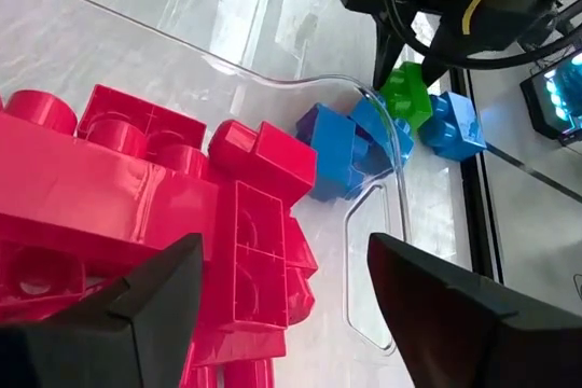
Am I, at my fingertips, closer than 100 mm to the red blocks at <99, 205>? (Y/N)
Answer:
Y.
